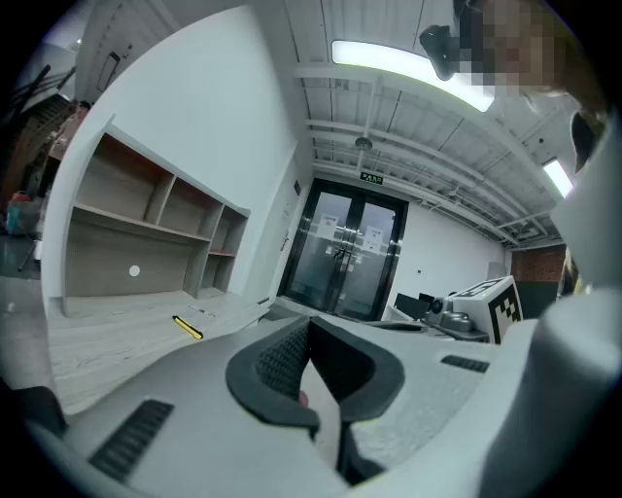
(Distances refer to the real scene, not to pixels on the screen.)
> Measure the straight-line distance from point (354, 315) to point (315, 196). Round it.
They're about 228 centimetres apart.
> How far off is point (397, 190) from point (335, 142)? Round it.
The distance is about 130 centimetres.
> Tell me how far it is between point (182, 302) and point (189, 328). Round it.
22 centimetres or so.
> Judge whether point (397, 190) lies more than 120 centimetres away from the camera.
Yes.
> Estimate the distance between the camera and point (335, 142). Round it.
Looks like 187 centimetres.
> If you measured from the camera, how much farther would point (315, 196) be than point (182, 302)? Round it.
I'd say 211 centimetres.
